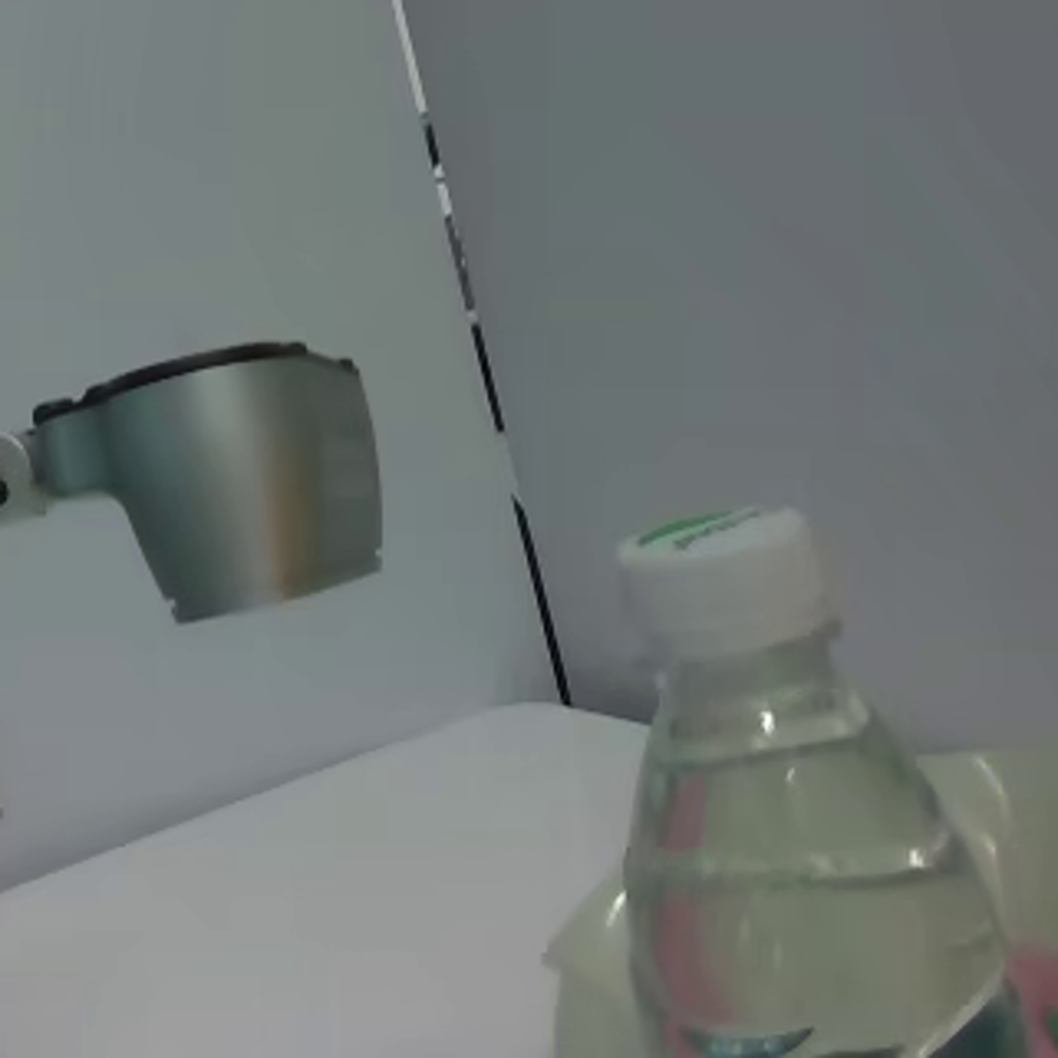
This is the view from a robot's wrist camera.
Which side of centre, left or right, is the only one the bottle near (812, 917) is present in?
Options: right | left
right
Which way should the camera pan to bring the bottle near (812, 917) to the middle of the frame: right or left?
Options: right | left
right
